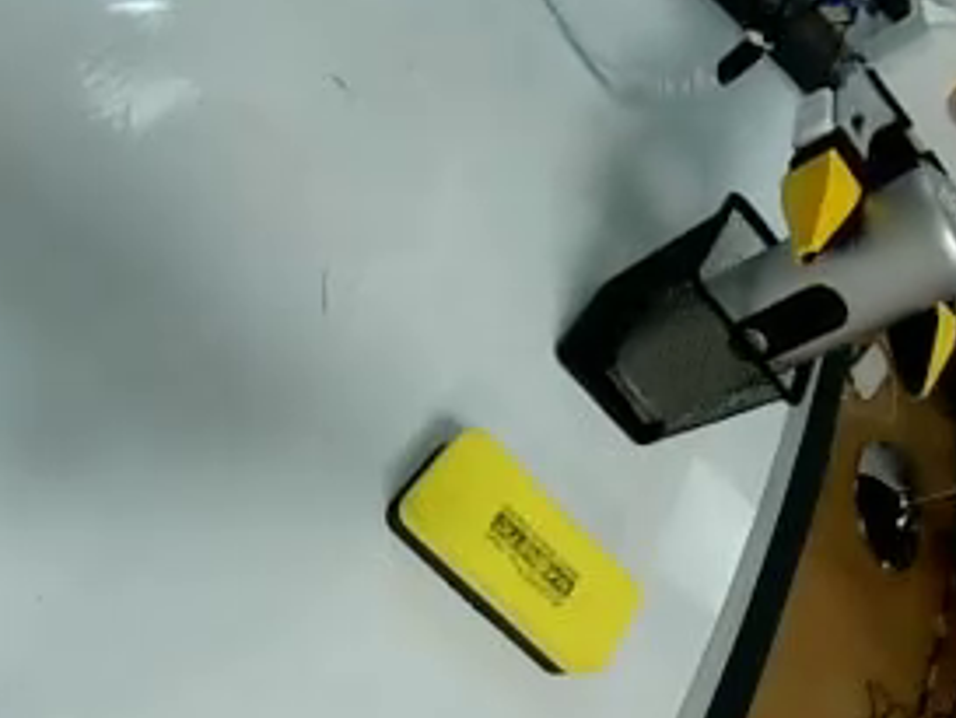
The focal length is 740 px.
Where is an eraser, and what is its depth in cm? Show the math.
Pixel: (513, 548)
Opposite edges: (474, 608), (563, 513)
Apparent size = sqrt((563 - 474)^2 + (608 - 513)^2) = 130 px
Physical size: about 5.5 cm
Distance from the camera = focal length * physical size / apparent size = 740 * 5.5 / 130 = 31.3 cm
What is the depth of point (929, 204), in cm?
20.5
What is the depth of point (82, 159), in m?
0.275
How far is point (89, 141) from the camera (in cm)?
27.8
